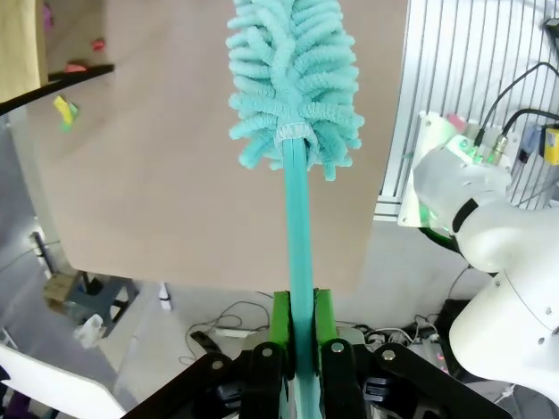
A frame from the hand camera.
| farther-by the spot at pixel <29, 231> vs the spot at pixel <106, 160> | 4.1 feet |
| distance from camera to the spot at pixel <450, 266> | 5.4 feet |
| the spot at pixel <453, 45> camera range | 1.5 feet |
